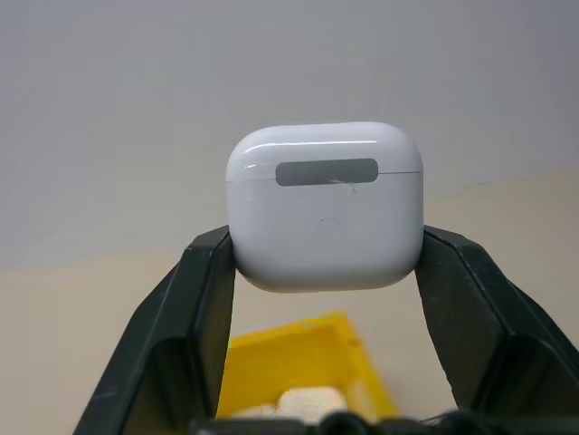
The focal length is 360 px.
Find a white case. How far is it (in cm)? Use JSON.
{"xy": [324, 197], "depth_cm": 8.5}
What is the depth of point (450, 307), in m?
0.07
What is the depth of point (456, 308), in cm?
7.2
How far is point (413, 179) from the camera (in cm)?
8.5
